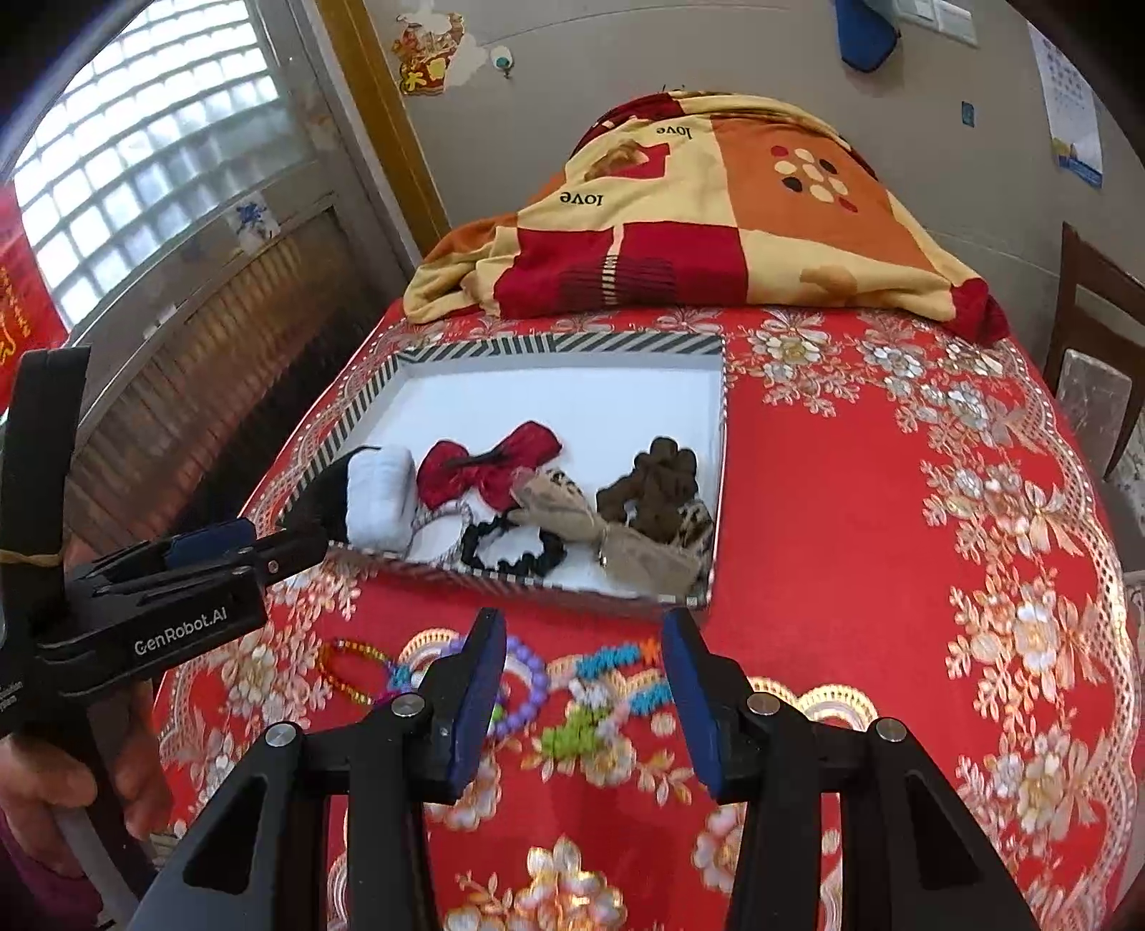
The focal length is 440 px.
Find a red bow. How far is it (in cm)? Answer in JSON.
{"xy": [447, 473], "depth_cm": 31.1}
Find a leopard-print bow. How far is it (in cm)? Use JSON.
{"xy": [550, 499], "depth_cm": 25.0}
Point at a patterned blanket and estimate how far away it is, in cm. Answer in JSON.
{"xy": [689, 198], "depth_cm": 40.4}
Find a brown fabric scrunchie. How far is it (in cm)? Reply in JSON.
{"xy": [662, 480], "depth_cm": 25.6}
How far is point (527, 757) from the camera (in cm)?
20.2
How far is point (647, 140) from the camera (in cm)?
48.4
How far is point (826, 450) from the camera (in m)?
0.274
